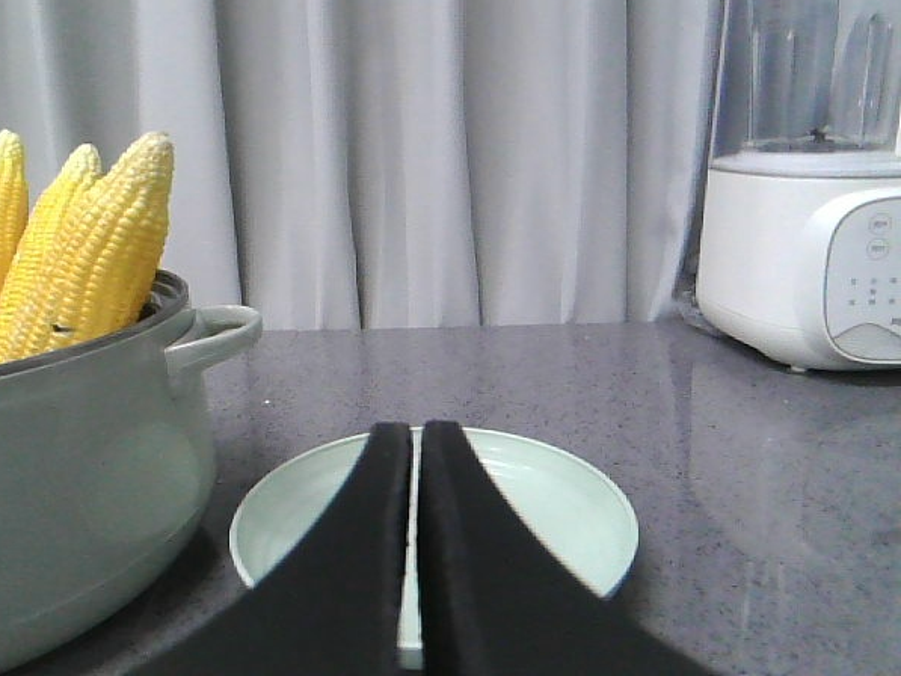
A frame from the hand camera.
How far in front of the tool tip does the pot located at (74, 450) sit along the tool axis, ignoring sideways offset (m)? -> Around 0.15 meters
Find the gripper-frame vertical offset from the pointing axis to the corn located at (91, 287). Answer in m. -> Down: 0.04 meters
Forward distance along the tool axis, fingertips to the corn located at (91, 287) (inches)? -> Around 8 inches
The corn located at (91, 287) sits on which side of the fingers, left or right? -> Left
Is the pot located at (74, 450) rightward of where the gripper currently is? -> No
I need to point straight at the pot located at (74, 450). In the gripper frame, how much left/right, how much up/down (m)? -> Left: 0.13 meters / down: 0.09 meters
